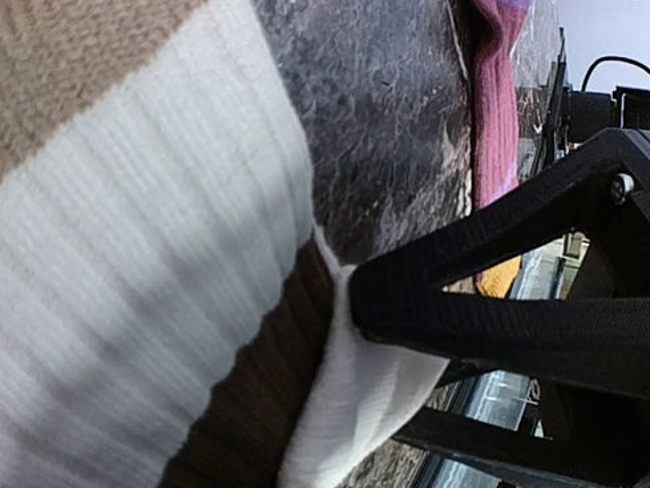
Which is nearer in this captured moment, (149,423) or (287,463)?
(149,423)

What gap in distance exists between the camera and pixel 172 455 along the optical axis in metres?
0.065

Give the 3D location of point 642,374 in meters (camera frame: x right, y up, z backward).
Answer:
(0.056, -0.021, -0.064)

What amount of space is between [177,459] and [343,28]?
0.302 ft

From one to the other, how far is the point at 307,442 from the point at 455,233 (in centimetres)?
5.1

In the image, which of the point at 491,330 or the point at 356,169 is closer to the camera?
the point at 491,330

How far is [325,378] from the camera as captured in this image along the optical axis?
0.287 ft

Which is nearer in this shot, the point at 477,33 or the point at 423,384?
the point at 423,384

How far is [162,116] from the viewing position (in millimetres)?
54

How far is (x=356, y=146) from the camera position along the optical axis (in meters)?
0.105

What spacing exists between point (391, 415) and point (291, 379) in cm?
2.4

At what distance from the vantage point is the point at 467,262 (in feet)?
0.296

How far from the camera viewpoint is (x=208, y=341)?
67mm

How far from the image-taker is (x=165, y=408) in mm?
63

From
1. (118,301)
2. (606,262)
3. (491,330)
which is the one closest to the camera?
(118,301)

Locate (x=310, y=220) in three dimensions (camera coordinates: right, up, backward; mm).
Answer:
(-3, 5, -88)

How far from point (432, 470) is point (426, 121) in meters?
0.185

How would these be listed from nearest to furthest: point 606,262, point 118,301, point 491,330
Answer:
point 118,301
point 491,330
point 606,262

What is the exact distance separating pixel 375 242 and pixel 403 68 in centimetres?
5.0

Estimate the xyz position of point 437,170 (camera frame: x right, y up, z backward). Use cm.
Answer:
(3.9, 2.5, -15.4)

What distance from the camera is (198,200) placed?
0.202ft

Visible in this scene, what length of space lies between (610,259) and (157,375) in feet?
0.332

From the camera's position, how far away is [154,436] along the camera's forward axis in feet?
0.202
